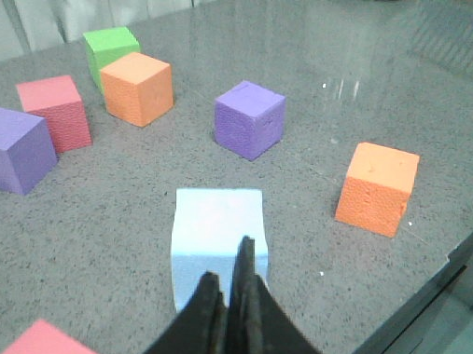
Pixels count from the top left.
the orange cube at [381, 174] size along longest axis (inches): 3.2
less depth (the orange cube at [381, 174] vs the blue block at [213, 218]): blue block
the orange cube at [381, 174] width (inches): 2.2
